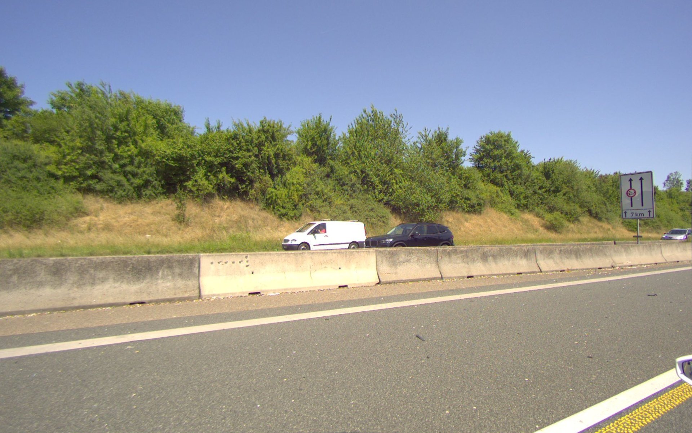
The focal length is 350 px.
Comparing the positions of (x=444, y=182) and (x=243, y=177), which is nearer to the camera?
(x=243, y=177)

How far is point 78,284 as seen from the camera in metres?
5.75

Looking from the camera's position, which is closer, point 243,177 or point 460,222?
point 243,177

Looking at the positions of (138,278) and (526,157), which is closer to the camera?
(138,278)

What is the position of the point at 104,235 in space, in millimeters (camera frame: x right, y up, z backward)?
(-15497, -1011, -22507)

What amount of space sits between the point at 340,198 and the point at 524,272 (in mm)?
26249

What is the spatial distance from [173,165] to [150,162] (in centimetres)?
221

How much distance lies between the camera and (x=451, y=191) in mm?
46183

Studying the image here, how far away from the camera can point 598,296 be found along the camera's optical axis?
7.40 meters

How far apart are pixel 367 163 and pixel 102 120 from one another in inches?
968

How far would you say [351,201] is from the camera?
36.3m

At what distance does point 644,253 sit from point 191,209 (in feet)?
93.2

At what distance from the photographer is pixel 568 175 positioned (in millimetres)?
63271

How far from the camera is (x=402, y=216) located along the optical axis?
1586 inches

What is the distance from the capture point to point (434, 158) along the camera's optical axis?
47.6 meters

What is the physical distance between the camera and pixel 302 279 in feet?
25.2

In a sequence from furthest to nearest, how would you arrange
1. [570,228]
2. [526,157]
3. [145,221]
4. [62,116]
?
[526,157], [570,228], [62,116], [145,221]

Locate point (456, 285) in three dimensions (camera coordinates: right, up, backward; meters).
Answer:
(2.47, -1.46, -8.11)

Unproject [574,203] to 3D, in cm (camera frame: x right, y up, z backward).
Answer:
(3784, 254, -5951)

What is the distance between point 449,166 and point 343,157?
14.8 meters

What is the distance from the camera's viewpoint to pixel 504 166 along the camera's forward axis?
58083 mm

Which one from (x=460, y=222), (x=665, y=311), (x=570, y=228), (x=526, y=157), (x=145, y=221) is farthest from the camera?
(x=526, y=157)

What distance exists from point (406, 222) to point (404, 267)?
30.3m
